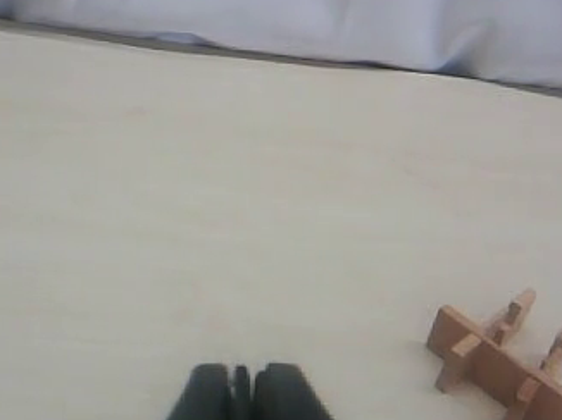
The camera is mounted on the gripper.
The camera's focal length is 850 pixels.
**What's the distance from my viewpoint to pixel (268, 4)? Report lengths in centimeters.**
Around 64.2 centimeters.

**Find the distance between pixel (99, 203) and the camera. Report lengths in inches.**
That's 18.4 inches.

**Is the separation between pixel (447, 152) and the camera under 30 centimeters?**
No.

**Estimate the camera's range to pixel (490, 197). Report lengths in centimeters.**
53.9 centimeters or so.

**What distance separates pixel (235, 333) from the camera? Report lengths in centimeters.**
Roughly 39.6 centimeters from the viewpoint.

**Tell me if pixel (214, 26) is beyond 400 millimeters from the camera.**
Yes.

